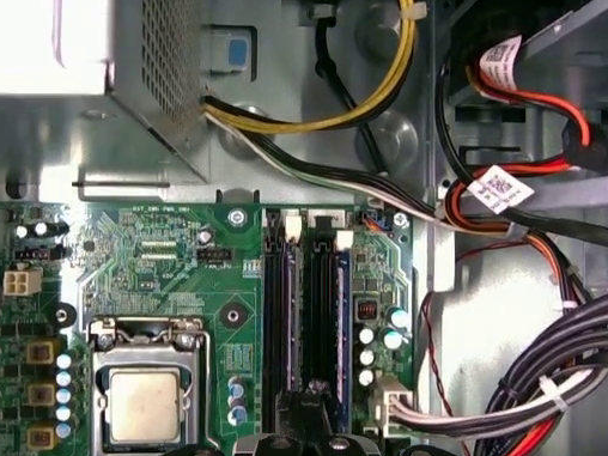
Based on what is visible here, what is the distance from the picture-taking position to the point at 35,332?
19.9cm

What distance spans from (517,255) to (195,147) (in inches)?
6.51

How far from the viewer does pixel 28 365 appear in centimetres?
19.8

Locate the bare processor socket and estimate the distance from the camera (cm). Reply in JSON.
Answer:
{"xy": [144, 406], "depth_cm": 19.9}

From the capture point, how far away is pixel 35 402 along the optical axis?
19.2cm

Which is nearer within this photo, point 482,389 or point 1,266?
point 1,266

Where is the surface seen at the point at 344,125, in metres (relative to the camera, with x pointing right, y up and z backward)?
(0.015, 0.039, -0.179)

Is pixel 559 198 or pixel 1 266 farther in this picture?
pixel 1 266

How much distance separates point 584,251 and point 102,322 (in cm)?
22.9

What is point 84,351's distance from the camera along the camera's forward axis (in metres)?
0.20

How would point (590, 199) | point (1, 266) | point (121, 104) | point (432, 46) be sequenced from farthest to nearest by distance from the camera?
point (432, 46) → point (1, 266) → point (590, 199) → point (121, 104)

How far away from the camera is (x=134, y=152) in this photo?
123 millimetres

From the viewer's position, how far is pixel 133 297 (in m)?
0.20

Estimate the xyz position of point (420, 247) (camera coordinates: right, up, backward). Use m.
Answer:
(0.054, -0.009, -0.227)

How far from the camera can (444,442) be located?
22.9 cm

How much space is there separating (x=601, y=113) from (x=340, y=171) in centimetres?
13.0

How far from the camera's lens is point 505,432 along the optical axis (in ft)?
0.55

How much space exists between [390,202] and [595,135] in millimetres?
80
